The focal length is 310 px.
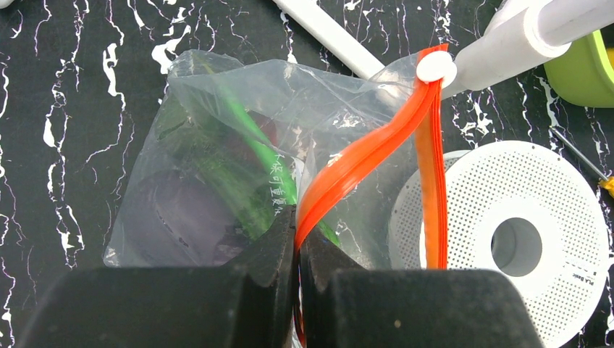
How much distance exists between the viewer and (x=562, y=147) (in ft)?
1.24

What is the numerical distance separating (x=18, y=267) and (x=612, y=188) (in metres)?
0.64

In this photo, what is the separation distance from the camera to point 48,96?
0.29 m

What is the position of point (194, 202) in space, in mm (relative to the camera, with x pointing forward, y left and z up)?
(297, 102, -24)

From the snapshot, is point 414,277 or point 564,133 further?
point 564,133

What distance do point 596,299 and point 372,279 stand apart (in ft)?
1.30

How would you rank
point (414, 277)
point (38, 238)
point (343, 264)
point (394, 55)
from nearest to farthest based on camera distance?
point (414, 277) → point (343, 264) → point (38, 238) → point (394, 55)

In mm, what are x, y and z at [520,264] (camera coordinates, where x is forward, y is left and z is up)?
(303, -215, -86)

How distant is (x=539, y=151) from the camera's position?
0.29 meters

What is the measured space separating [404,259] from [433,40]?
25.1 cm

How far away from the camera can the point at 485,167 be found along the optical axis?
0.934ft

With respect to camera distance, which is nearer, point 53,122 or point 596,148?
point 53,122

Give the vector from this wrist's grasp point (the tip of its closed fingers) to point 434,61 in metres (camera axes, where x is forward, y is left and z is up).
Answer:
(-0.018, -0.059, 0.066)

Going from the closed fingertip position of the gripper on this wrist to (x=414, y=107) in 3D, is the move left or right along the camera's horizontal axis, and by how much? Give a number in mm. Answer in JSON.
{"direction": "right", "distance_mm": 48}

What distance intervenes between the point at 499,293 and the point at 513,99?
1.398 ft

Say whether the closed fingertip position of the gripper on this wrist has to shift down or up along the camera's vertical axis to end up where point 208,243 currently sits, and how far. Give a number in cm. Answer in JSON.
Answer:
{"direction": "down", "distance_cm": 4.5}

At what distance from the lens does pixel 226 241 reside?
29.1cm

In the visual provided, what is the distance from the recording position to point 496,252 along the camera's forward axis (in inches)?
12.77

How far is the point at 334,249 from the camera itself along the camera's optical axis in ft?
0.30

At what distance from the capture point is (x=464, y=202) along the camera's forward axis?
279 mm

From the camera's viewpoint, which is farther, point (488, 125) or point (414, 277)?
point (488, 125)

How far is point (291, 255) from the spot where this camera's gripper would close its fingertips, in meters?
0.06

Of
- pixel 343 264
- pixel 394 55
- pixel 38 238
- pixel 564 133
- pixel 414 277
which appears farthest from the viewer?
pixel 564 133

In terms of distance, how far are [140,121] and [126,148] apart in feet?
0.10

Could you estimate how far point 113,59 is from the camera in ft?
0.99

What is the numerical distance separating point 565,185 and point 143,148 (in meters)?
0.41

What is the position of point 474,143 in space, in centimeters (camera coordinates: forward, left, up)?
(36.0, -20.0, 3.8)
